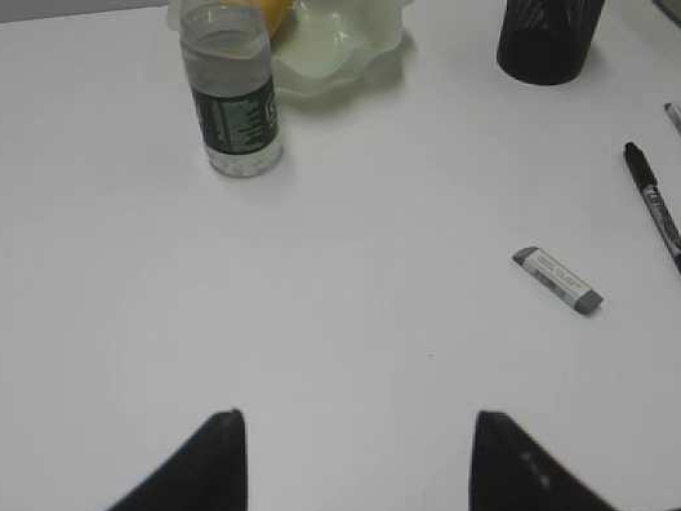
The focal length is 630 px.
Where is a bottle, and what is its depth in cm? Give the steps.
Position in the image: (230, 97)
Edges: (191, 91), (272, 81)
Apparent size = sqrt((272 - 191)^2 + (91 - 81)^2) = 82 px
Actual size ≈ 5.6 cm
Depth = focal length * actual size / apparent size = 630 * 5.6 / 82 = 43.0 cm
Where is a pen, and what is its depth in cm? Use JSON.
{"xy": [663, 213], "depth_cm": 46.0}
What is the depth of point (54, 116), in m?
0.538
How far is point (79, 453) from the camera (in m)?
0.360
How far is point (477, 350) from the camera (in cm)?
39.9
